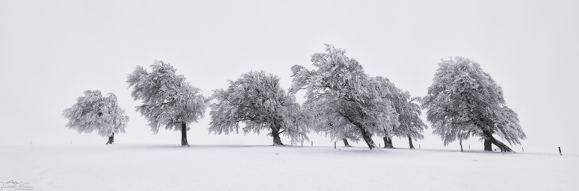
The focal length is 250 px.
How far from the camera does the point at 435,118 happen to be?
1228 inches

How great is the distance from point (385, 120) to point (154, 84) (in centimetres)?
2617

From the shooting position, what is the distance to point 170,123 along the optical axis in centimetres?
3275

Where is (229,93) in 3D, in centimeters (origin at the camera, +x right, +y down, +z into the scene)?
(-791, -24, 3361)

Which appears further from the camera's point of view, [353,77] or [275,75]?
[275,75]

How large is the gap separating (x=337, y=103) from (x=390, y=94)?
40.4ft

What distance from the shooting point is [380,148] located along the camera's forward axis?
125 ft

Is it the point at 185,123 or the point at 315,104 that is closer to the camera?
the point at 315,104

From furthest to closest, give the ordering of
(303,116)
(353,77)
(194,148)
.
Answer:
1. (303,116)
2. (194,148)
3. (353,77)

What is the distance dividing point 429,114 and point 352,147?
455 inches

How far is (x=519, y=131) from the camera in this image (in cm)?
2660

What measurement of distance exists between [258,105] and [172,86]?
1040 cm

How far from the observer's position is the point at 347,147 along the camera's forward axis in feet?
119

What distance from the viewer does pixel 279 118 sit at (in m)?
33.1

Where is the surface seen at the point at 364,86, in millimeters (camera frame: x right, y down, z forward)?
(7239, -821, 24291)

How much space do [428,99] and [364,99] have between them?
39.7 feet

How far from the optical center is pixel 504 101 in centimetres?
2786

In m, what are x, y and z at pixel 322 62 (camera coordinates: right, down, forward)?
(3.36, -3.40, 25.75)

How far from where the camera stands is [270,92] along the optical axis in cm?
3329

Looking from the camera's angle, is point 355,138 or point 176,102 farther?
point 355,138

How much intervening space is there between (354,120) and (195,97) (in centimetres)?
1918

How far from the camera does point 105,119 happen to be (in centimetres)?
3855

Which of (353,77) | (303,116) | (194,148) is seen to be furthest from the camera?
(303,116)
